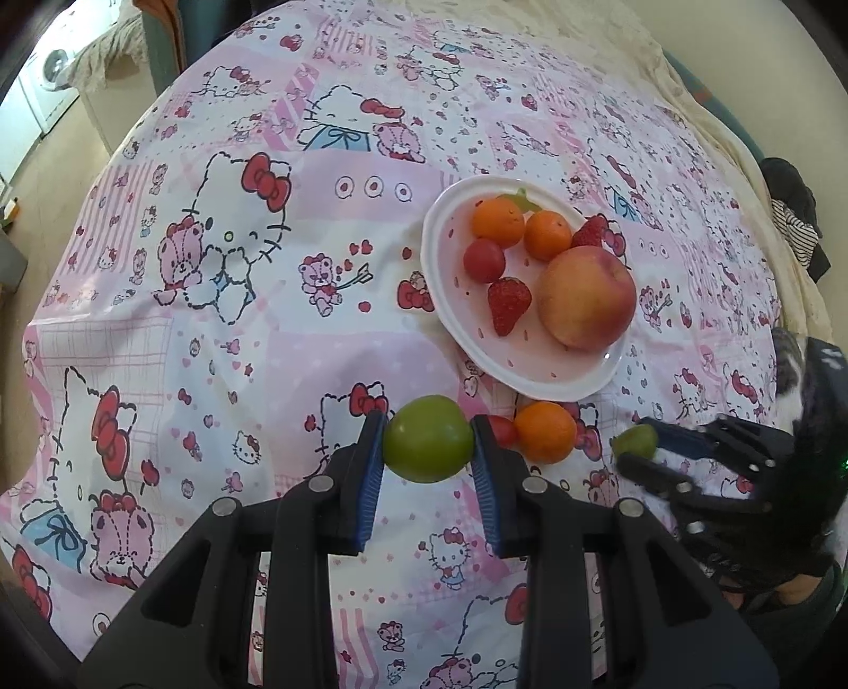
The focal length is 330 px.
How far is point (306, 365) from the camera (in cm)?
17.2
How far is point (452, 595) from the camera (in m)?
0.143
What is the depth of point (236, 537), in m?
0.056
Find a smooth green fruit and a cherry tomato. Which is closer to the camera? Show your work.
Smooth green fruit: at (429, 445), depth ≈ 10.1 cm
Cherry tomato: at (483, 260), depth ≈ 22.9 cm
Depths: 10.1 < 22.9
Closer: smooth green fruit
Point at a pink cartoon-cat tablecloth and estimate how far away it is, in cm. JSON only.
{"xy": [222, 339], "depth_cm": 16.6}
